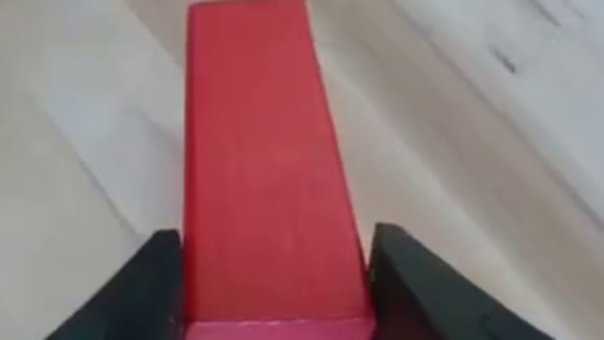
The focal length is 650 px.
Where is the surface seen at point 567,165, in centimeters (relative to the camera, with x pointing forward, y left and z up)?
(24.4, -9.0, 0.2)

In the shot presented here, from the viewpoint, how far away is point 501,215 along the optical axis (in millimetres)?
231

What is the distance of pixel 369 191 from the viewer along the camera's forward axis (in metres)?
0.22

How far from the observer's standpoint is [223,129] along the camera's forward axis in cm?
11.7

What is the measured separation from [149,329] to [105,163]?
0.14 m

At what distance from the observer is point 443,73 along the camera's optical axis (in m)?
0.24

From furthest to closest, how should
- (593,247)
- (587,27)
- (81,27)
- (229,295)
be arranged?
(587,27)
(593,247)
(81,27)
(229,295)

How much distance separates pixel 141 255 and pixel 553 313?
0.565 ft

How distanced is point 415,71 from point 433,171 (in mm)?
37

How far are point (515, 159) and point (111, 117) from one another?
0.14 metres

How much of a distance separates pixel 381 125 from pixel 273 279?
0.455 feet

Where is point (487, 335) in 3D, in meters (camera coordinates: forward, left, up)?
(0.074, -0.019, -0.018)

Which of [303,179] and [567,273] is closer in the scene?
[303,179]

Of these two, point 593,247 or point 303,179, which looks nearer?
point 303,179

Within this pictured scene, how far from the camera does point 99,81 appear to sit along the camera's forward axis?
0.21 meters

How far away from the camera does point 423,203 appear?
225 millimetres

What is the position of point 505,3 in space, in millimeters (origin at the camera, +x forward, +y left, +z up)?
(258, -75, 63)

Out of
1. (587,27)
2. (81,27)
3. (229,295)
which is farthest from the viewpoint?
(587,27)

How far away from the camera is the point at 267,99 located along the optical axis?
123 mm

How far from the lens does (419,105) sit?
236 mm

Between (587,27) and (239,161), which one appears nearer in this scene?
(239,161)

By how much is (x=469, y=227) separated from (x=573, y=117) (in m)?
0.06

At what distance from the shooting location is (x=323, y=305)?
0.315 ft
